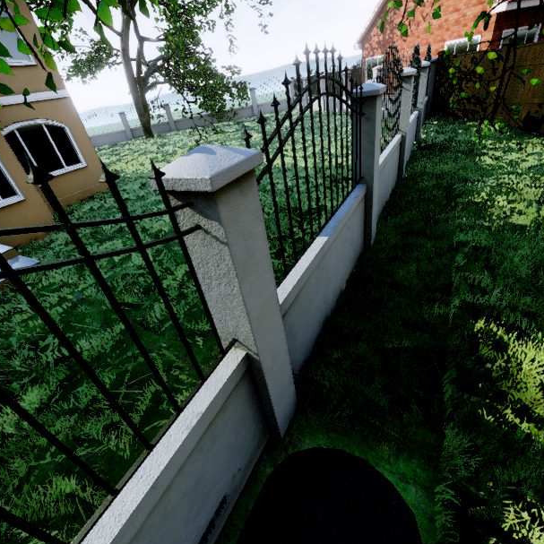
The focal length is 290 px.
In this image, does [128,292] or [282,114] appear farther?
[282,114]

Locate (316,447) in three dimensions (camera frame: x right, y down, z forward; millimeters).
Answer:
(411, 1609, 2641)

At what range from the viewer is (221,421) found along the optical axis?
2.02 meters

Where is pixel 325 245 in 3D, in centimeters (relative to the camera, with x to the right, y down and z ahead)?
(63, -31, 333)

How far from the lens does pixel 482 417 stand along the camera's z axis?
2.50m

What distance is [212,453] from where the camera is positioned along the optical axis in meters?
1.98

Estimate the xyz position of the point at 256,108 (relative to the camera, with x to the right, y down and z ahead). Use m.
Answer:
(-1.39, -14.95, 26.15)

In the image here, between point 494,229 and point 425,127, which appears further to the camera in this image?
point 425,127

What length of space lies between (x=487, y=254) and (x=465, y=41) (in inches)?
554

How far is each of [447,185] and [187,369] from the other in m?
7.21

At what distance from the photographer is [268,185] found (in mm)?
8355

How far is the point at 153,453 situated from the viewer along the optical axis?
5.33 ft

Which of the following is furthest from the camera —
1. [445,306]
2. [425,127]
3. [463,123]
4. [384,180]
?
[425,127]

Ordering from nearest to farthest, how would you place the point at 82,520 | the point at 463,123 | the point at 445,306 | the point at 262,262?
the point at 262,262 → the point at 82,520 → the point at 445,306 → the point at 463,123

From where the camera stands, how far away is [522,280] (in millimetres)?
3862

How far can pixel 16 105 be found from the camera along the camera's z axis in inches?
333

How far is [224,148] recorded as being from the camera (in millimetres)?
1545

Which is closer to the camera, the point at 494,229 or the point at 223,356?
the point at 223,356

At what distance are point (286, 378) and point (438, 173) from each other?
7.61m

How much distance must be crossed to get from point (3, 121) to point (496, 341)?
41.0 ft

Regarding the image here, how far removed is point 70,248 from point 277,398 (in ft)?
21.8

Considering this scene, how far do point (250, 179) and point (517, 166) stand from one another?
903cm

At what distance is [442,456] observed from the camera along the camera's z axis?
2.38 metres
